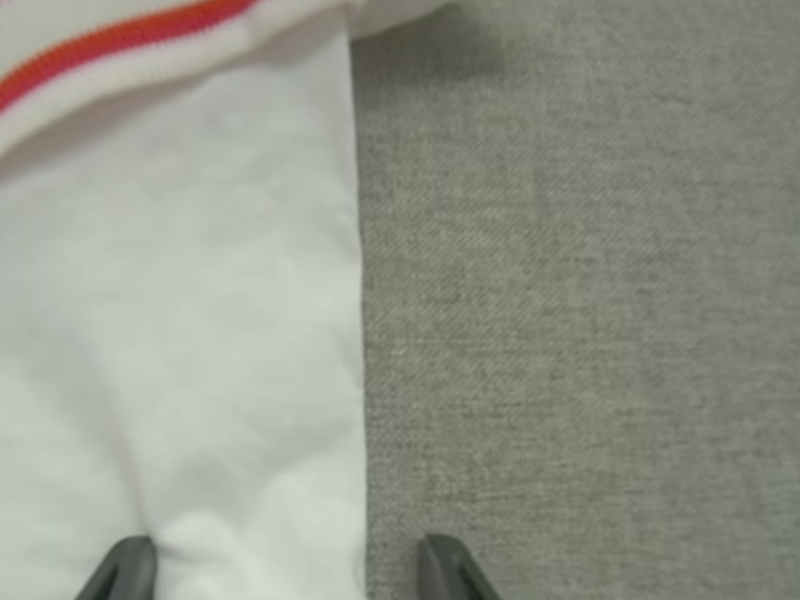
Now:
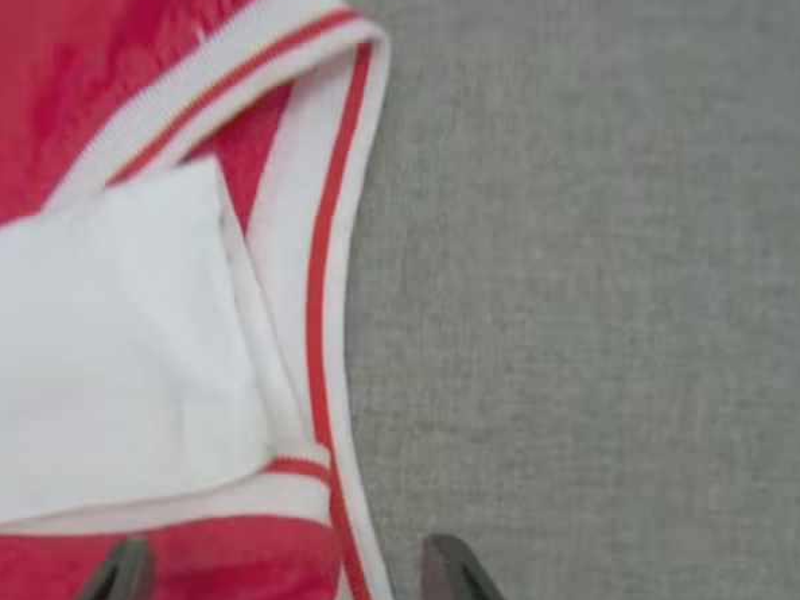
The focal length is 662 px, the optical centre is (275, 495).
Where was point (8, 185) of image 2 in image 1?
out of view
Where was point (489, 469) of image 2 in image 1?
[740, 133]
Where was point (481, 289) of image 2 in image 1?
[676, 6]
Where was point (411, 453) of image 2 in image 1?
[662, 118]
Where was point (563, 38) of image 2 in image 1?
out of view
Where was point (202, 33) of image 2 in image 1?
out of view
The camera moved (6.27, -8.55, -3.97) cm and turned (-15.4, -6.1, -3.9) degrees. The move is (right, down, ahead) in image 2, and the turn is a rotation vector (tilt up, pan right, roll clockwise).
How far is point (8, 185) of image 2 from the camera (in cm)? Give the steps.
Same point in image 1: out of view, so can't triangulate
Depth by eye ~ 13.5 cm
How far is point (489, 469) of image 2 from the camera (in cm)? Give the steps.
Same point in image 1: (740, 133)
Lens distortion: too large to triangulate
Depth by eye ~ 13.0 cm
